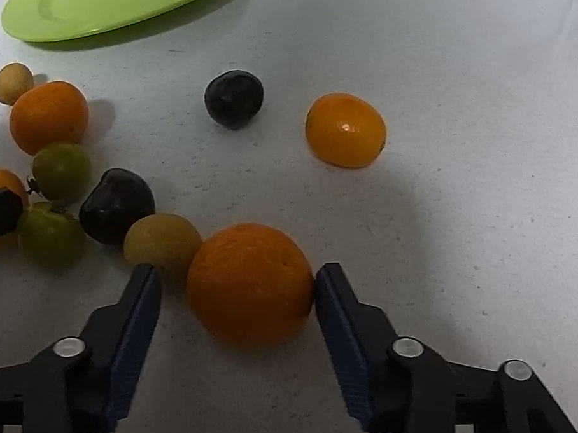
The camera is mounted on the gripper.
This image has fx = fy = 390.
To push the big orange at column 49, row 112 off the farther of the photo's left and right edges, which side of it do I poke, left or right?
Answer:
left
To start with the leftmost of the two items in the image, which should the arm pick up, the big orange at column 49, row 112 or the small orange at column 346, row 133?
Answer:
the big orange
